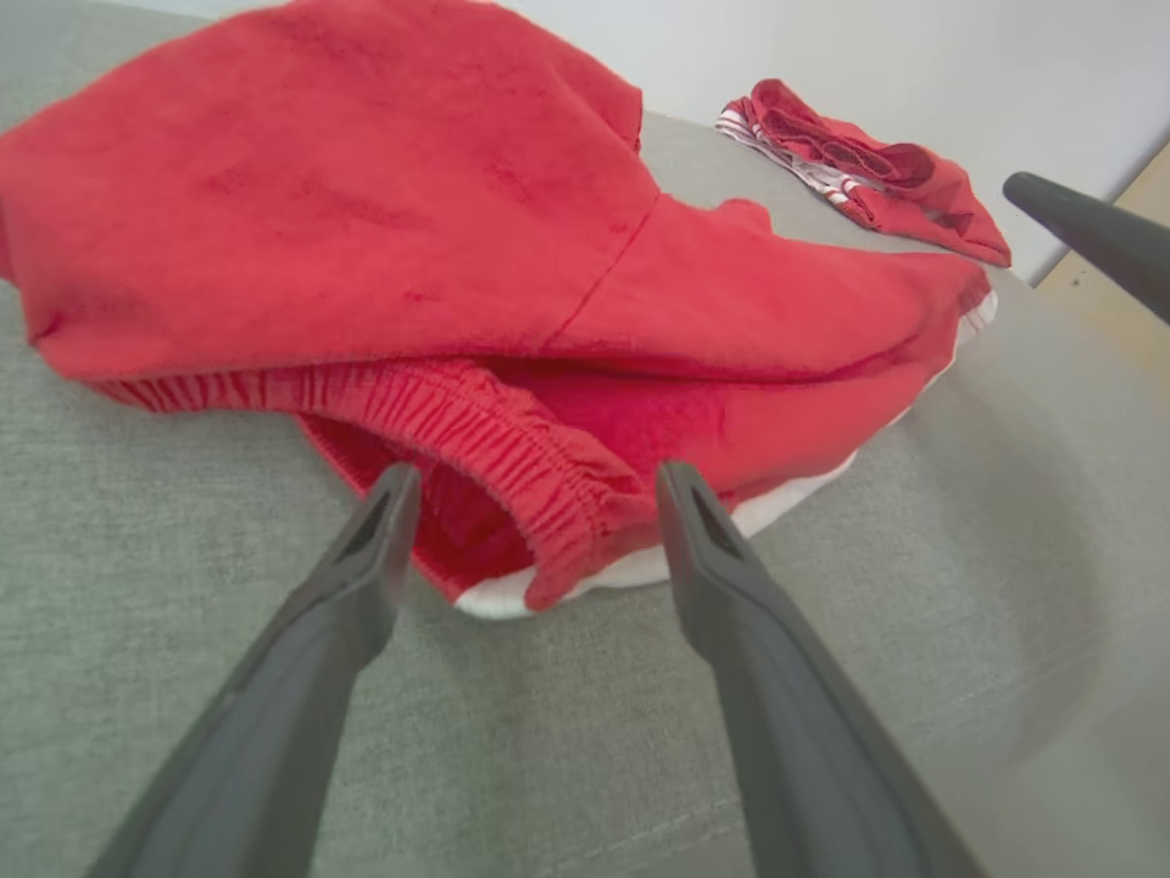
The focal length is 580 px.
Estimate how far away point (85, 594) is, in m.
0.116
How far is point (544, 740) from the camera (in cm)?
13.5
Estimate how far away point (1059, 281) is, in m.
1.122
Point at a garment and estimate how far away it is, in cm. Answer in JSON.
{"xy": [896, 187], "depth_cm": 39.6}
